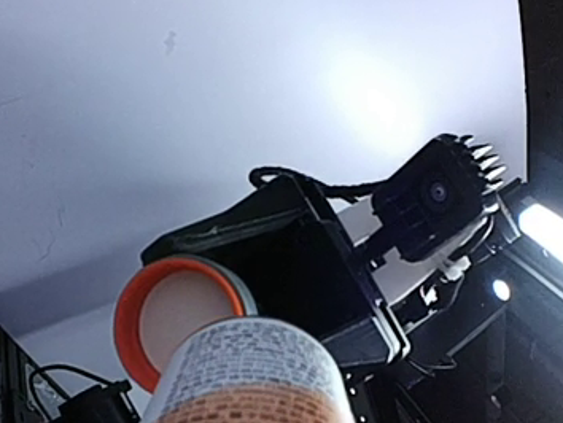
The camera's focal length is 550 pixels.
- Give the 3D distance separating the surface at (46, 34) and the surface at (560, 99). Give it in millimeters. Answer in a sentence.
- The estimated distance from the surface at (560, 99) to the surface at (46, 34) is 2655 mm.
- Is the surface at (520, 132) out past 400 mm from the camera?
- yes
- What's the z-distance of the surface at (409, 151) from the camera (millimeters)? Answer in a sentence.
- The camera is separated from the surface at (409, 151) by 843 mm.
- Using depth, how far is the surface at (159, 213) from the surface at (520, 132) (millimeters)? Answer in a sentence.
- Measured in 3D, the distance from the surface at (159, 213) to the surface at (520, 132) is 654 mm.
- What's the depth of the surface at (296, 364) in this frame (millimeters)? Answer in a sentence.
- The estimated depth of the surface at (296, 364) from the camera is 109 mm.
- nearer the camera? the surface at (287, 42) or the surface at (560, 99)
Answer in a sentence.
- Comparing how far the surface at (287, 42) and the surface at (560, 99) are from the camera, the nearer is the surface at (287, 42).
